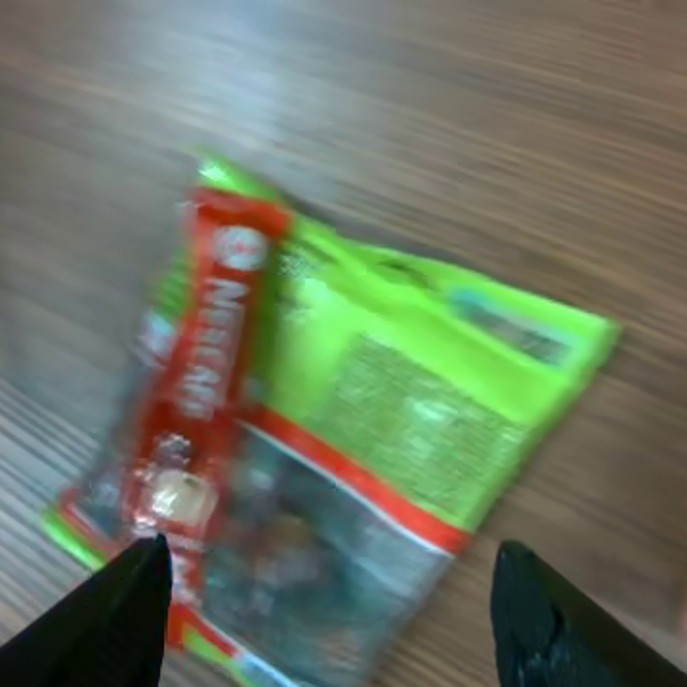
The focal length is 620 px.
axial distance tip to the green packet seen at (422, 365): 105 mm
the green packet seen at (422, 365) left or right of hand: right
